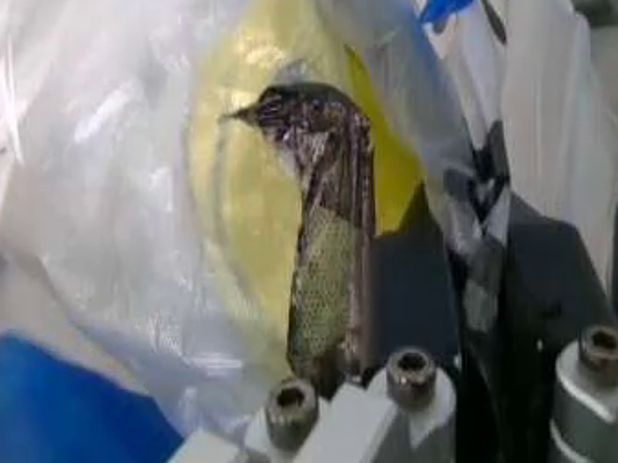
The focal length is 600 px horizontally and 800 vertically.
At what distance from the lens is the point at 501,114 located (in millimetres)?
120

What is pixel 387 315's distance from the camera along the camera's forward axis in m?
0.096

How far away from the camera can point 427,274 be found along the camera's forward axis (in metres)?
0.103

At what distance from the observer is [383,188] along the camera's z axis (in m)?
0.122

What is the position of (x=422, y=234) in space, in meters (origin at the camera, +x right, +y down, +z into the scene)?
(0.021, 0.000, 0.112)

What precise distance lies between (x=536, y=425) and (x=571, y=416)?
11mm

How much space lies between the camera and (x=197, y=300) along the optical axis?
13.5 cm

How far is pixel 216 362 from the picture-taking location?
0.133 metres

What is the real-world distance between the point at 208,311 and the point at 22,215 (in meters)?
0.055

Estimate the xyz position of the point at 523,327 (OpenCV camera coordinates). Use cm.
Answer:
(3.5, 1.2, 9.5)

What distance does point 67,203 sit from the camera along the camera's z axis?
0.152m

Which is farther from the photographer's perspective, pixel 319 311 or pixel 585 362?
pixel 319 311

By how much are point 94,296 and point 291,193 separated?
57 mm

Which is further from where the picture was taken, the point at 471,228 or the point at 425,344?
the point at 471,228

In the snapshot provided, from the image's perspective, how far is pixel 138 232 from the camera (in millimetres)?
143

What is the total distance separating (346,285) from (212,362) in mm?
35

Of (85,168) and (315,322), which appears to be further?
(85,168)
